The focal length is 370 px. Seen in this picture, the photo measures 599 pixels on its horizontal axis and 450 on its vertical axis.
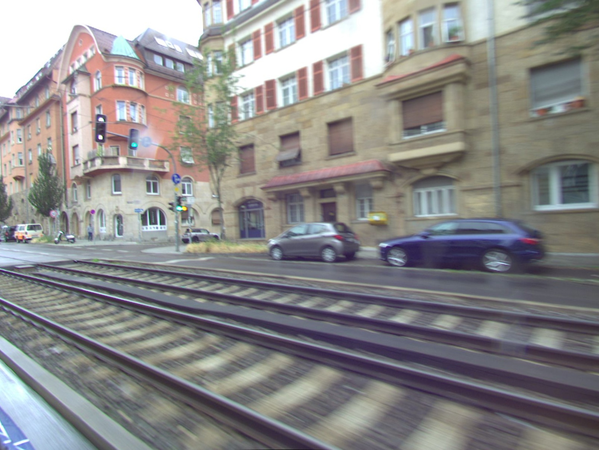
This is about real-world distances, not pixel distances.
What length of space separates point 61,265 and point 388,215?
1466 centimetres

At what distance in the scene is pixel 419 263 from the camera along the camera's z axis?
37.4 feet

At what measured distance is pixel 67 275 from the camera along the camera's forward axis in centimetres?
1305

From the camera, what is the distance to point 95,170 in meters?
34.8

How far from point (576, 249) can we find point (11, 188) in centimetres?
7244

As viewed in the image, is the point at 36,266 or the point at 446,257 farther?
the point at 36,266

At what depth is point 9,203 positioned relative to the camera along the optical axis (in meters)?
58.9

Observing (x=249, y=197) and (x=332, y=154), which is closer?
(x=332, y=154)

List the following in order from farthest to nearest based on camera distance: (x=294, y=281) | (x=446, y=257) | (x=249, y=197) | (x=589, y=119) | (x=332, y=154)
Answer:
1. (x=249, y=197)
2. (x=332, y=154)
3. (x=589, y=119)
4. (x=446, y=257)
5. (x=294, y=281)

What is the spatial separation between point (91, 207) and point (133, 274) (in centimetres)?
2994

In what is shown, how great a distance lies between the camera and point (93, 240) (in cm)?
3123

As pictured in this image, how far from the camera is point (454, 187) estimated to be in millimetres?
15551

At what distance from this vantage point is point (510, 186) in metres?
13.9

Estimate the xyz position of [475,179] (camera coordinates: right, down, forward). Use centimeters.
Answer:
(677, -170, 1460)

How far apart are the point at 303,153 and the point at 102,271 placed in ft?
46.5

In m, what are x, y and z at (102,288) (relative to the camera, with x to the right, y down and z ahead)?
(-4.95, 1.53, 9.21)

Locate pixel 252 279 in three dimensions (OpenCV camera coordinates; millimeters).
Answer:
(-1297, 1458, 10197)

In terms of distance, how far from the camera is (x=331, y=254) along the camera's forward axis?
13600 mm

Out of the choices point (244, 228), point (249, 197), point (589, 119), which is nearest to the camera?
point (589, 119)

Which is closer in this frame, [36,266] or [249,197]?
[36,266]

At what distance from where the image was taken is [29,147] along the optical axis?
2027 inches

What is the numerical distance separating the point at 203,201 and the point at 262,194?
22.7 meters

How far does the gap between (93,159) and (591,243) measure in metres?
38.2
